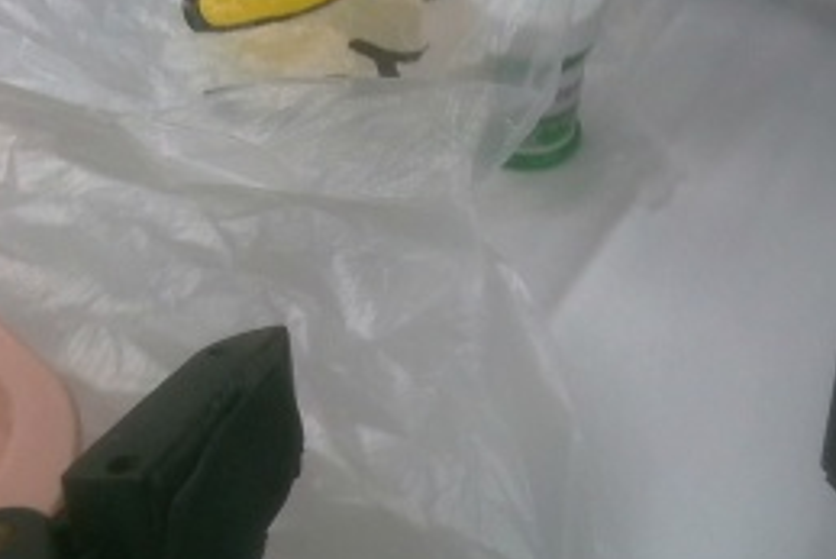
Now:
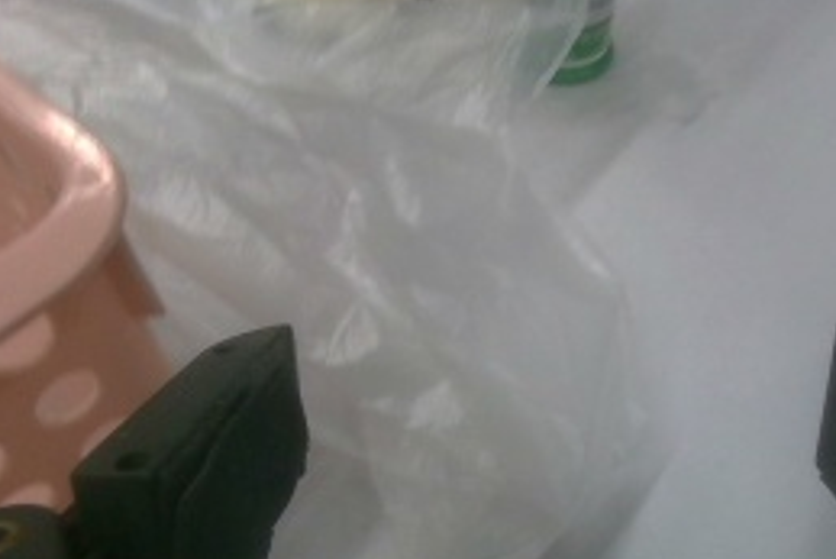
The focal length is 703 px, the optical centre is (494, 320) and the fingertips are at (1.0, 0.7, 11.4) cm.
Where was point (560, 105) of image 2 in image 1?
[528, 192]
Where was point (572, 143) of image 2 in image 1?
[542, 235]
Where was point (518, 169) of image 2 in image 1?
[489, 248]
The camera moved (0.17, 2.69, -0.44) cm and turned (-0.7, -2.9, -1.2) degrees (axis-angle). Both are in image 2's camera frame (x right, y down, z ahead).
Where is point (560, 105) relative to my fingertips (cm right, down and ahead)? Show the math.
In image 1: (528, 192)
Lens distortion: small
Without the rotation = (528, 192) rotated by (0.7, 2.9, 1.2) degrees = (567, 184)
Parallax in y = 184 - 105 = 79 px
Pixels from centre = 184 - 320 = -136 px
Depth = (focal length * move down - pixels from centre * move ahead) / parallax = (703 * 2.69 - (-136) * (-0.44)) / 79 = (1891.07 - 59.84) / 79 = 1831.23 / 79 = 23.2 cm
Right of the camera = (x - centre x) * depth / focal length = (560 - 494) * 23.2 / 703 = 2.2 cm
Down from the camera = (y - centre y) * depth / focal length = (105 - 320) * 23.2 / 703 = -7.1 cm
Offset = (right, down, depth) - fingertips = (2.2, -7.1, 23.2) - (1.0, 0.7, 11.4) = (1.2, -7.8, 11.8) cm
Is that point where the fingertips would close? no
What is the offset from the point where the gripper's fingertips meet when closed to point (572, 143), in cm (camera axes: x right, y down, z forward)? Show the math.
In image 1: (542, 235)
Lens distortion: small
Without the rotation = (542, 235) rotated by (0.7, 2.9, 1.2) degrees = (580, 227)
Parallax in y = 227 - 143 = 84 px
Pixels from centre = 227 - 320 = -93 px
Depth = (focal length * move down - pixels from centre * move ahead) / parallax = (703 * 2.69 - (-93) * (-0.44)) / 84 = (1891.07 - 40.92) / 84 = 1850.15 / 84 = 22.0 cm
Right of the camera = (x - centre x) * depth / focal length = (572 - 494) * 22.0 / 703 = 2.4 cm
Down from the camera = (y - centre y) * depth / focal length = (143 - 320) * 22.0 / 703 = -5.5 cm
Offset = (right, down, depth) - fingertips = (2.4, -5.5, 22.0) - (1.0, 0.7, 11.4) = (1.4, -6.2, 10.6) cm
Is that point where the fingertips would close? no
